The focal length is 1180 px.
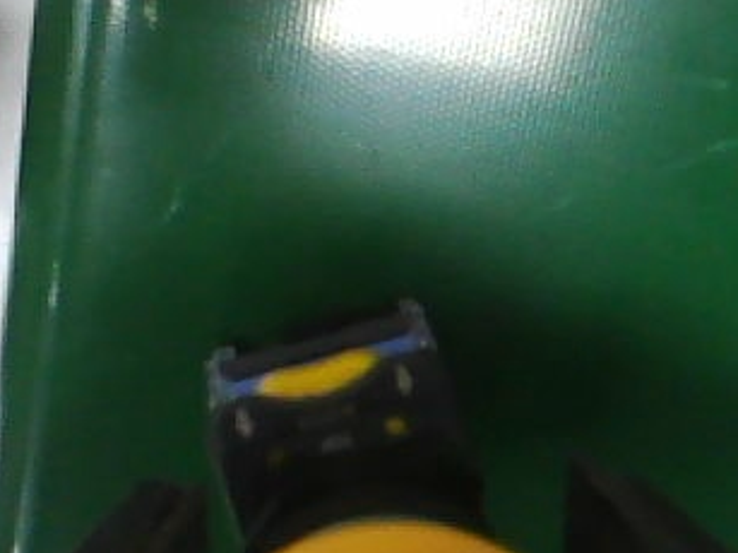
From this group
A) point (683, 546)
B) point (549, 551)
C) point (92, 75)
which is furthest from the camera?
point (549, 551)

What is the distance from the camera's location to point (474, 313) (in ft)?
0.553

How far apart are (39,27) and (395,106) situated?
0.048 meters

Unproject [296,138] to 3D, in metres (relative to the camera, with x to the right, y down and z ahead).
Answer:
(-0.010, -0.019, 0.159)

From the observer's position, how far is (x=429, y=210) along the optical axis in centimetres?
16.4

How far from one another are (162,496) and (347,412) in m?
0.026

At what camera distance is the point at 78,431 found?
16.6 centimetres

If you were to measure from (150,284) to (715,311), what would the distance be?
0.081m

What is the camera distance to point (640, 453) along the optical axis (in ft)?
0.580

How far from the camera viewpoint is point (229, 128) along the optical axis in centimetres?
15.8

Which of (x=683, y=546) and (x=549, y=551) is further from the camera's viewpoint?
(x=549, y=551)

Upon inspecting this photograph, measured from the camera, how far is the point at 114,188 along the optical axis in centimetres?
15.8

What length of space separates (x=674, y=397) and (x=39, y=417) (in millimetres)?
92

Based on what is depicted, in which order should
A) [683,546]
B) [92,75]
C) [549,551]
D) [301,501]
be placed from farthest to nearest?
[549,551]
[92,75]
[301,501]
[683,546]

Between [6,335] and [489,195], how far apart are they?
0.071 metres

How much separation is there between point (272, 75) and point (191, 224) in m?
0.023

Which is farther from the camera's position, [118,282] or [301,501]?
[118,282]

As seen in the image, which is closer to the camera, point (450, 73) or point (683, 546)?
point (683, 546)

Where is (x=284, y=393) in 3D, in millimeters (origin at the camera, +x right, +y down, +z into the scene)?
(-10, 14, 137)

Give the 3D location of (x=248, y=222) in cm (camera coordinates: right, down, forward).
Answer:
(-1.6, -0.7, 16.1)

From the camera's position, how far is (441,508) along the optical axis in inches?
5.06

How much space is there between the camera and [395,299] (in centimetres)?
16.5

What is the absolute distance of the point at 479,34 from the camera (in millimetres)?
158
